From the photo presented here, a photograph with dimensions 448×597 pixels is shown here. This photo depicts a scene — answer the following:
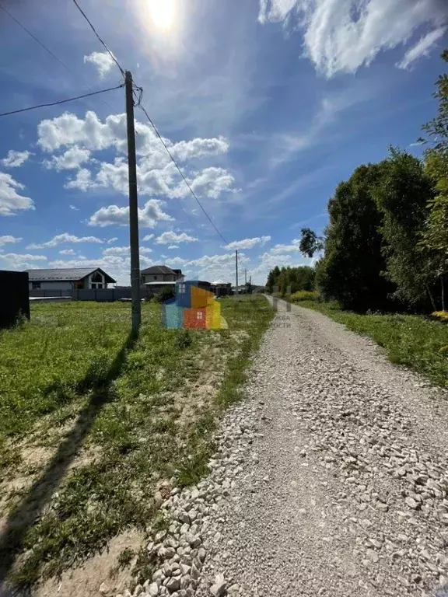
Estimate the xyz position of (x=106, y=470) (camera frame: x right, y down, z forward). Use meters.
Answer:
(-1.08, 1.58, 2.61)

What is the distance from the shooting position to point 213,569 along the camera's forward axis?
1674 mm

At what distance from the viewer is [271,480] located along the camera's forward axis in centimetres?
243

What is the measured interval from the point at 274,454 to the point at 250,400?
52.8 inches

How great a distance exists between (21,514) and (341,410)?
3.41m

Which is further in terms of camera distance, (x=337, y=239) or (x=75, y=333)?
(x=337, y=239)

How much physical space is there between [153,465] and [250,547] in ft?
3.99

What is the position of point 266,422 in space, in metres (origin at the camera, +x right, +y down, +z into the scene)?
(0.52, 1.52, 3.49)

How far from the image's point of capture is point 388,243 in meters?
14.4

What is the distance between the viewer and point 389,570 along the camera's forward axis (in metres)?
1.62

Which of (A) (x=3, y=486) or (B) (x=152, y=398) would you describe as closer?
(A) (x=3, y=486)

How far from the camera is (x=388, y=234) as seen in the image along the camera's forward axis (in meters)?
12.1

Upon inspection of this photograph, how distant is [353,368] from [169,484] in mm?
4250

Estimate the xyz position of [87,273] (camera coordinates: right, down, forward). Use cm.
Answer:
(-1906, -353, 3984)

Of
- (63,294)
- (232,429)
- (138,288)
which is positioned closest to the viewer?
(232,429)

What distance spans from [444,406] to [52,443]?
4789 mm

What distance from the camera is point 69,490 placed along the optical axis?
7.77ft

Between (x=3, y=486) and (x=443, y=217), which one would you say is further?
(x=443, y=217)

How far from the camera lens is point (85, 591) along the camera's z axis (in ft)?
5.27

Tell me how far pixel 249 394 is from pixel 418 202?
10665 mm

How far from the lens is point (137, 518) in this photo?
82.0 inches

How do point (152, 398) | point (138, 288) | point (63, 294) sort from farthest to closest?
point (63, 294), point (138, 288), point (152, 398)

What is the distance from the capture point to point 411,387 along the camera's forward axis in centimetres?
444
